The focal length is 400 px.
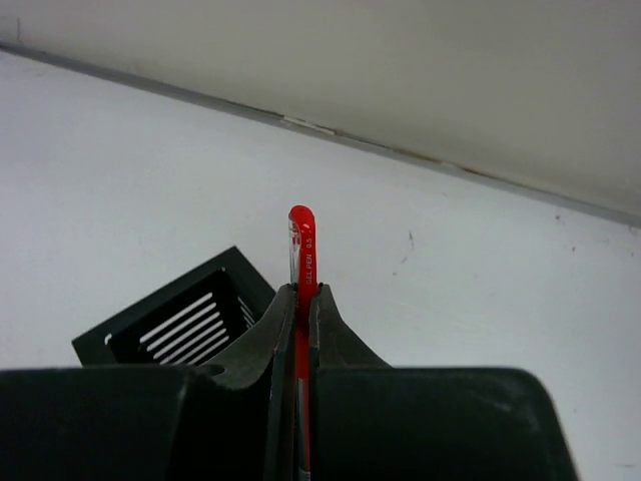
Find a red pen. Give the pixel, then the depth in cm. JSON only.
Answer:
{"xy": [301, 241], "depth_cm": 12.8}

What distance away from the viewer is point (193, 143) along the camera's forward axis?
51.2 centimetres

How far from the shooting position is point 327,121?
1.789 feet

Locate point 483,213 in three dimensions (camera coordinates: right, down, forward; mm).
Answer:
(179, -33, 440)

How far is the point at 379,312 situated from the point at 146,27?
50.7 centimetres

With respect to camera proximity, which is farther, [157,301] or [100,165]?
[100,165]

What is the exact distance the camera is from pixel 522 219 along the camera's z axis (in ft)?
1.428

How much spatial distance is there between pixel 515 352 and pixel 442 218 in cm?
15.8

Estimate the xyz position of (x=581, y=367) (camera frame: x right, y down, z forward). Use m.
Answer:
(0.219, 0.105, 0.331)

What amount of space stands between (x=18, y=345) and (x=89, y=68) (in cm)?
48.2

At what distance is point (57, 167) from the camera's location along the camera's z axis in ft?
1.578

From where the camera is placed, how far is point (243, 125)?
21.19 inches

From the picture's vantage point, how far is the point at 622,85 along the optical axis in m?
0.378

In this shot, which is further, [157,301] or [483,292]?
[483,292]

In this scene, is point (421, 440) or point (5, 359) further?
point (5, 359)

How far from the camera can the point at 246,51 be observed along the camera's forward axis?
515mm

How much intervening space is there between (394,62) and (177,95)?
32.6 centimetres

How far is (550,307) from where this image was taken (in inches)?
14.43
